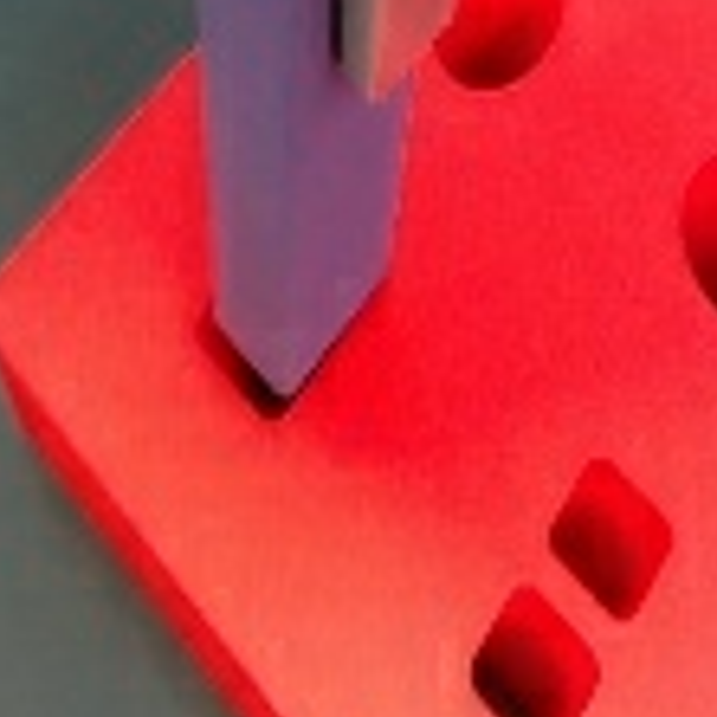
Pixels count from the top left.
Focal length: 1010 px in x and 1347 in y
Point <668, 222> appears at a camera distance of 21.8 centimeters.
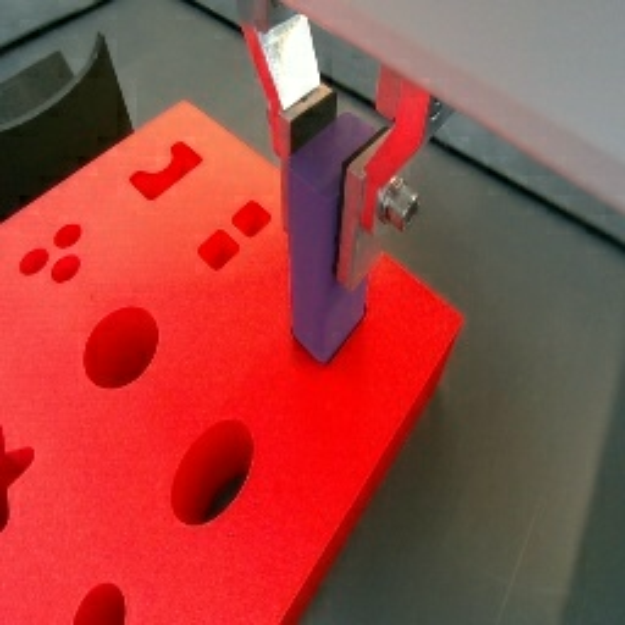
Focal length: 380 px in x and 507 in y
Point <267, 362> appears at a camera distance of 17.6 centimeters.
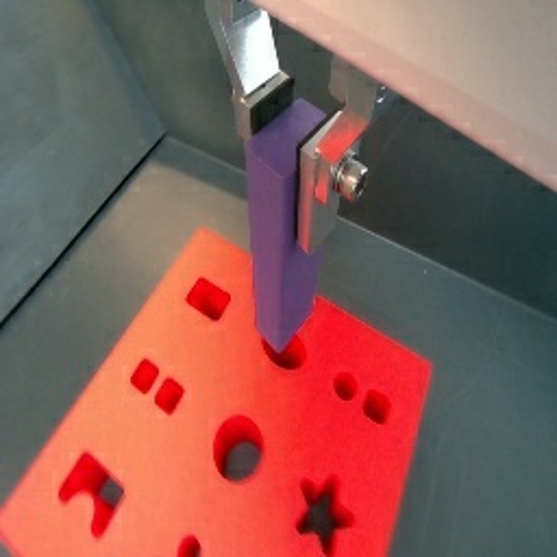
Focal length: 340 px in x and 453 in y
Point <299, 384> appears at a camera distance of 26.0 centimeters.
